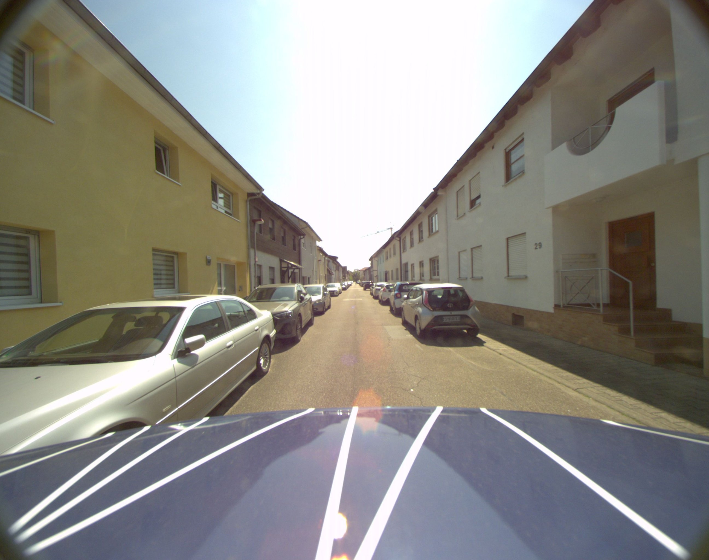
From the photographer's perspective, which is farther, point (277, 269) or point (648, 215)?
point (277, 269)

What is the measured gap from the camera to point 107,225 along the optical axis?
15.7 feet

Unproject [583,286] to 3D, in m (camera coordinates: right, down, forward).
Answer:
(5.49, 0.08, 6.02)

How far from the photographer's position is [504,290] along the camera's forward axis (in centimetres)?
808

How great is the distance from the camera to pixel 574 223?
6.00m

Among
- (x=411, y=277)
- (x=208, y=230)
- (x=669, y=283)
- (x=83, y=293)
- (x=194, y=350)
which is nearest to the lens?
(x=194, y=350)

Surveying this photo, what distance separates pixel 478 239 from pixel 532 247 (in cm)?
308

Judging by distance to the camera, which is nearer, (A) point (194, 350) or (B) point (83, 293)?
(A) point (194, 350)

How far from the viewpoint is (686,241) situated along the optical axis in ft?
14.8

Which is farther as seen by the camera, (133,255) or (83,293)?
(133,255)

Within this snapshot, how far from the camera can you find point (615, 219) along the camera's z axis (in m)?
5.73

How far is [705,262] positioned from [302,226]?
22.1m

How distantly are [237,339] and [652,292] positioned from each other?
7981 mm

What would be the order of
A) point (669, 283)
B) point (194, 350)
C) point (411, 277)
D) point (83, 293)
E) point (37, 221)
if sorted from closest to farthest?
1. point (194, 350)
2. point (37, 221)
3. point (83, 293)
4. point (669, 283)
5. point (411, 277)

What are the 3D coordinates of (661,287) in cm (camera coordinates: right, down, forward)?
(598, 10, 487)

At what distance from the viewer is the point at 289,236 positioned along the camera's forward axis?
1834cm

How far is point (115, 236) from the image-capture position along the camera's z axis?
194 inches

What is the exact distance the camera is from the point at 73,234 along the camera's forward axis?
165 inches

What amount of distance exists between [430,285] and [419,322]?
1027cm

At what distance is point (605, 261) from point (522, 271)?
1715 mm

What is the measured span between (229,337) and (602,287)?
27.1 feet

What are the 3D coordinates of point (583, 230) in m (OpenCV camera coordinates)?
(5.47, -1.27, 6.00)

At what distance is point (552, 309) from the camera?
612 cm
